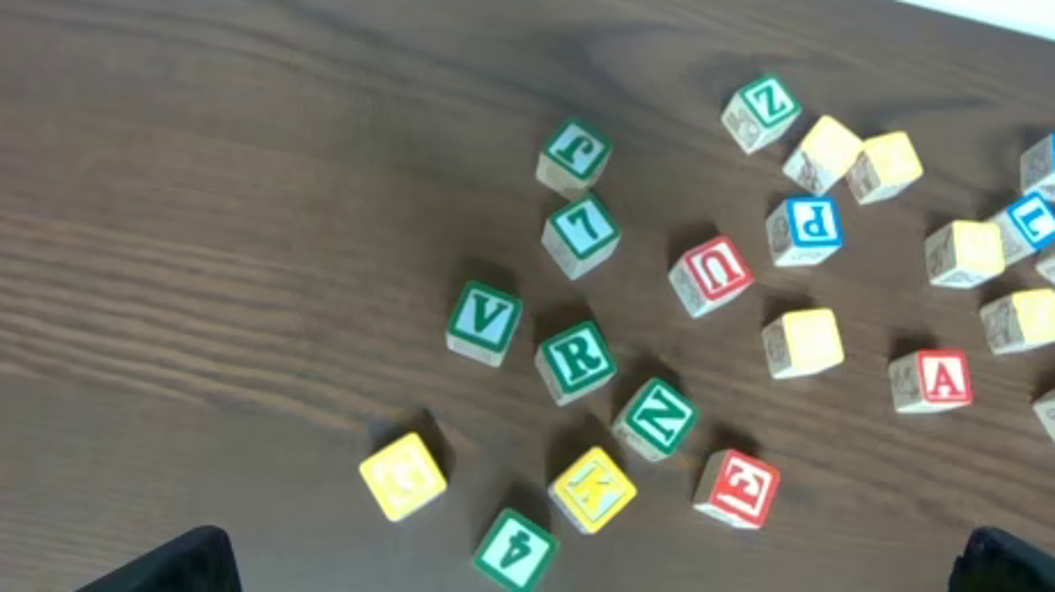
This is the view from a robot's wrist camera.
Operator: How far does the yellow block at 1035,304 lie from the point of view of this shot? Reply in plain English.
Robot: The yellow block at 1035,304 sits 426 mm from the camera.
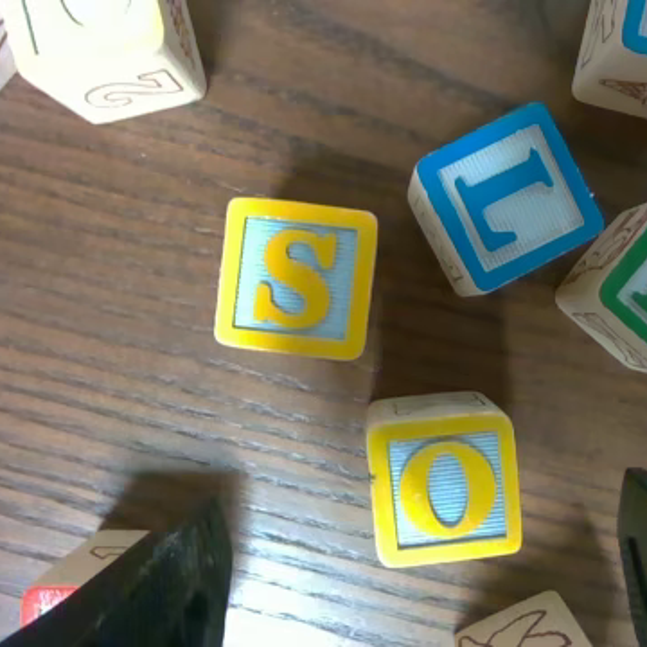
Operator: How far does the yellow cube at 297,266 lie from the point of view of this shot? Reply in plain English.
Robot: The yellow cube at 297,266 sits 116 mm from the camera.
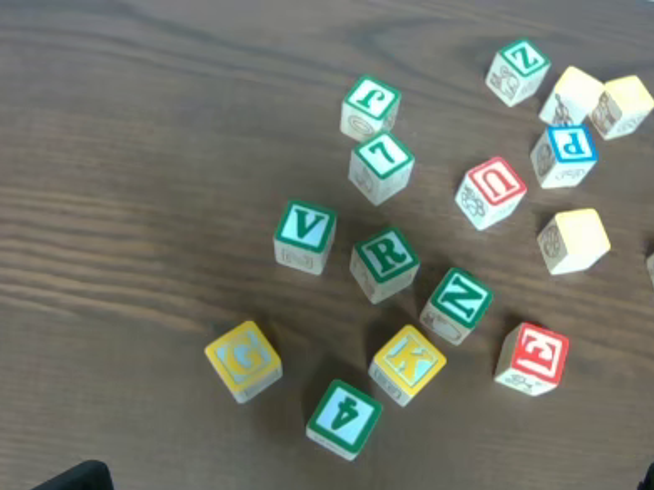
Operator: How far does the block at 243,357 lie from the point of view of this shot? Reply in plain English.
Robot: The block at 243,357 sits 288 mm from the camera.
